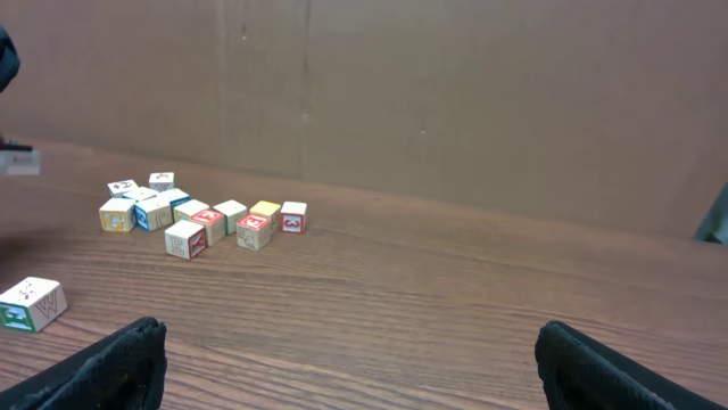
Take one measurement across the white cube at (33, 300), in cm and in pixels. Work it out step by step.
Physical span ≈ 4.6 cm
Endpoints: (33, 277), (33, 331)
Span in the image = 331 - 277 = 54 px
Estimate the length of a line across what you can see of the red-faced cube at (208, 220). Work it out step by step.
Physical span ≈ 3.7 cm
Endpoints: (202, 211), (221, 237)
Span in the image = √((221 - 202)² + (237 - 211)²) = 32 px
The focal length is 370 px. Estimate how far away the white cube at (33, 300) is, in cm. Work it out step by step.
Depth = focal length · physical span / span in the image = 370 · 4.6 / 54 = 31.5 cm
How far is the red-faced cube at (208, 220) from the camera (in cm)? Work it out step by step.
Depth = focal length · physical span / span in the image = 370 · 3.7 / 32 = 42.8 cm
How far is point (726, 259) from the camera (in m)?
0.548
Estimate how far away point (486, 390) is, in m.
0.296
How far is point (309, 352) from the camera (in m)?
0.311
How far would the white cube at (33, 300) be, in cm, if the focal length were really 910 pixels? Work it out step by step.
Depth = focal length · physical span / span in the image = 910 · 4.6 / 54 = 77.5 cm
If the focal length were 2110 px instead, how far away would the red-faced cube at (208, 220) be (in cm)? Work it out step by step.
Depth = focal length · physical span / span in the image = 2110 · 3.7 / 32 = 244.0 cm
